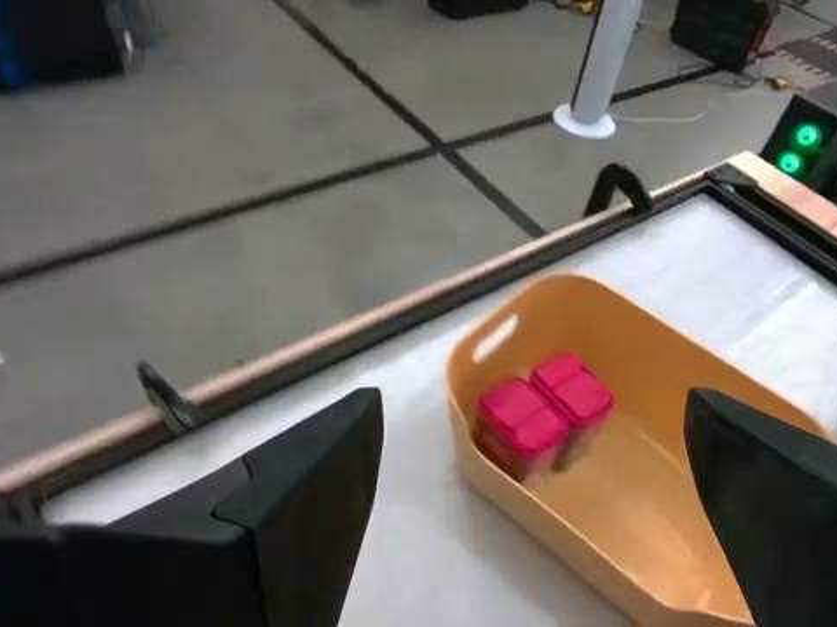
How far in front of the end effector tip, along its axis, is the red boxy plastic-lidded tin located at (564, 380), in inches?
12.8
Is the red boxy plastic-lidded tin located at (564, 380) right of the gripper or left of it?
right
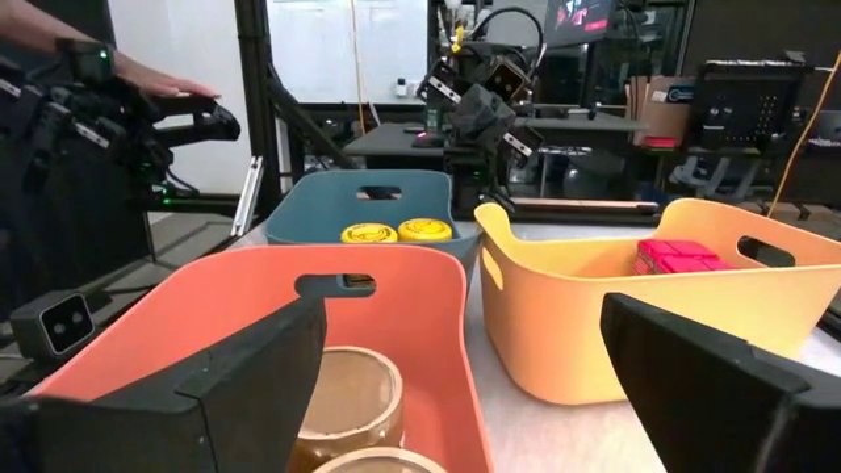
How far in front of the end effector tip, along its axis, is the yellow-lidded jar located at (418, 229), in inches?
10.7
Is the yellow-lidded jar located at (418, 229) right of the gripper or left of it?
left
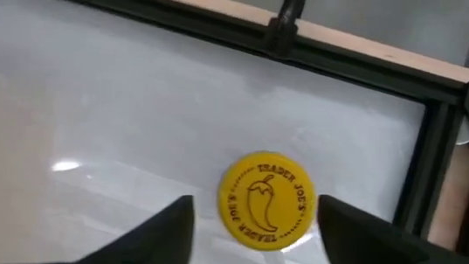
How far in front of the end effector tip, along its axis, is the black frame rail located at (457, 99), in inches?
5.6
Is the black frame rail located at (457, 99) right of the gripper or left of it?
right
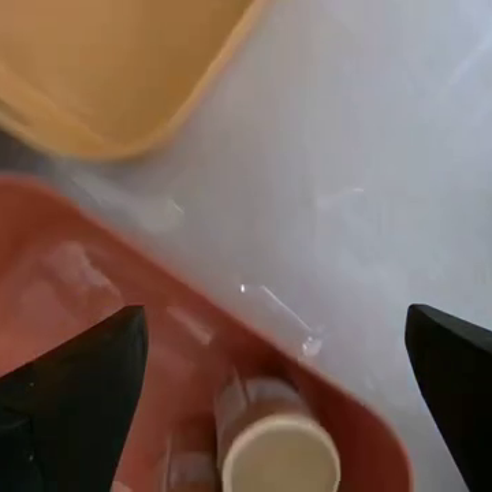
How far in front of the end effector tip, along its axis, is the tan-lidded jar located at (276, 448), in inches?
3.0
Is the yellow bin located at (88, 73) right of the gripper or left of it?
left
